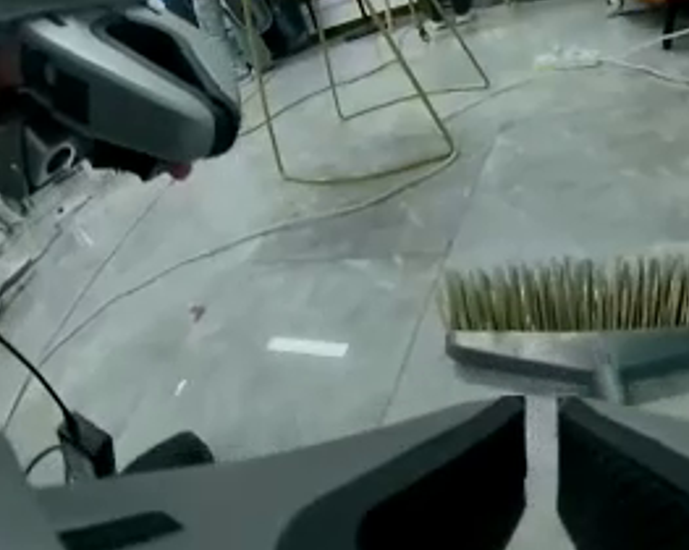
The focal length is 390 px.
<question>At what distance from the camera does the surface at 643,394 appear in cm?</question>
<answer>25.9</answer>
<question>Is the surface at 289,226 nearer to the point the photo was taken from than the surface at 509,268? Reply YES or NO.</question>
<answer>NO</answer>
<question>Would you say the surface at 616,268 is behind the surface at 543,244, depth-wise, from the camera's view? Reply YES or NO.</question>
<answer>NO</answer>
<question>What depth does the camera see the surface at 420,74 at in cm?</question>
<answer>131.0</answer>
